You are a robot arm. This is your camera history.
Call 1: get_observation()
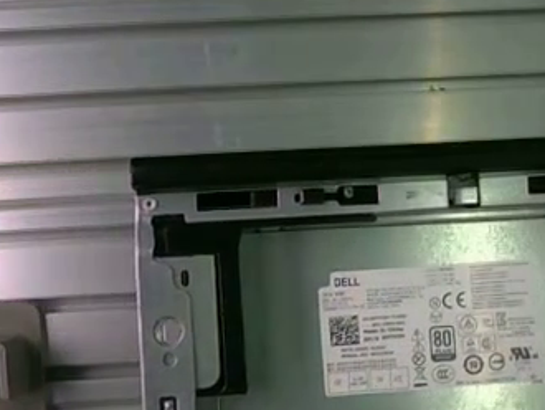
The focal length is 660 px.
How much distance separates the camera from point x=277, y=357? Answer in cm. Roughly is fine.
22
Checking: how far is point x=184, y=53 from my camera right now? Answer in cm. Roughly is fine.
39
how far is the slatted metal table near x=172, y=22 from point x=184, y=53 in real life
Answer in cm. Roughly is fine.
2
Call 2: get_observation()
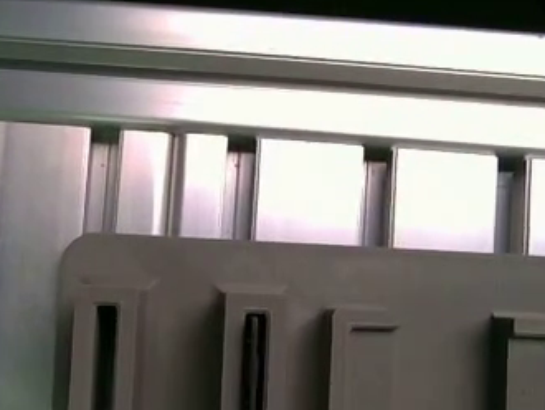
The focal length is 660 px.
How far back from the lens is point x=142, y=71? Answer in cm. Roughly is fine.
19
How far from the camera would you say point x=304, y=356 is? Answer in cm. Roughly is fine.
18
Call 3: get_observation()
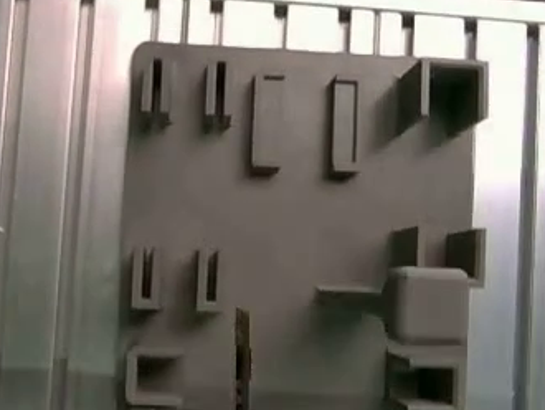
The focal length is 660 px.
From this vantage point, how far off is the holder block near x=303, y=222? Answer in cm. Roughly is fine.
39
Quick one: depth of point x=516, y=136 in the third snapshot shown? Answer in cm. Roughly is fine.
43
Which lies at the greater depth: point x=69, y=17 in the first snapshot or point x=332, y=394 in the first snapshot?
point x=69, y=17 in the first snapshot
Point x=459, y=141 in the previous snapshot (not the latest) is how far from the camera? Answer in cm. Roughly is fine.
20
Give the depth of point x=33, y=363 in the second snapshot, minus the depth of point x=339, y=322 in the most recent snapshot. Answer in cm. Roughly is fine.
-21
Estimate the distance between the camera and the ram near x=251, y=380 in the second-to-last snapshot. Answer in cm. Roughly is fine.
16
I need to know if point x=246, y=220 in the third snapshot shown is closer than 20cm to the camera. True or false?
false
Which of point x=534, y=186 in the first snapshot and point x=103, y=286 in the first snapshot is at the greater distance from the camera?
point x=103, y=286 in the first snapshot
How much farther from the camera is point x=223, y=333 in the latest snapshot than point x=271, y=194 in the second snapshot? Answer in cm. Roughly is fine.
19
